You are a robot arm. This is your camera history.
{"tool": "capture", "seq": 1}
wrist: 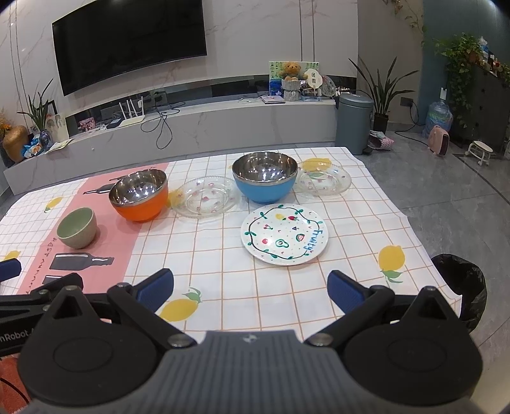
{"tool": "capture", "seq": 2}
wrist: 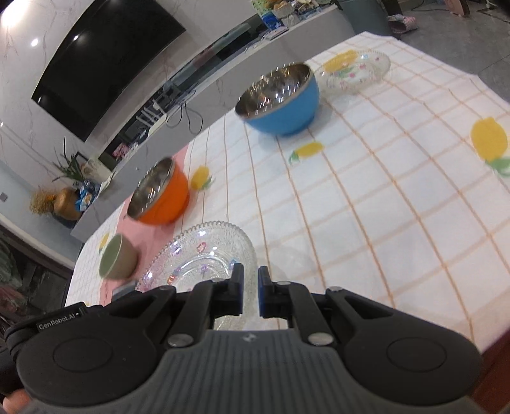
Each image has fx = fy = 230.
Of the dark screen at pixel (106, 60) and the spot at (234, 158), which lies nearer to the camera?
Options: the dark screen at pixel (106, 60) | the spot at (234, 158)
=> the spot at (234, 158)
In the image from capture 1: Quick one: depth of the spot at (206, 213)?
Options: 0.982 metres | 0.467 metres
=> 0.467 metres
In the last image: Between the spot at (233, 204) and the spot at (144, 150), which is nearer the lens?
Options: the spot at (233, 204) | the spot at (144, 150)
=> the spot at (233, 204)
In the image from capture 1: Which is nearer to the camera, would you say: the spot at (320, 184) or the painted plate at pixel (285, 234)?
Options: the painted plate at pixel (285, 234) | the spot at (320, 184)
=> the painted plate at pixel (285, 234)
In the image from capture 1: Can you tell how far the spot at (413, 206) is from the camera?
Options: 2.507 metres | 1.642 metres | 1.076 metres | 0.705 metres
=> 1.076 metres
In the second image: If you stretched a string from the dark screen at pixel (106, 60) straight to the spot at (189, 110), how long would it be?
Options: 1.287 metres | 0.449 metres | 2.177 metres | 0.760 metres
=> 0.760 metres
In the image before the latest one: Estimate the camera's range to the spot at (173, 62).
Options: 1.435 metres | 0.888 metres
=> 1.435 metres
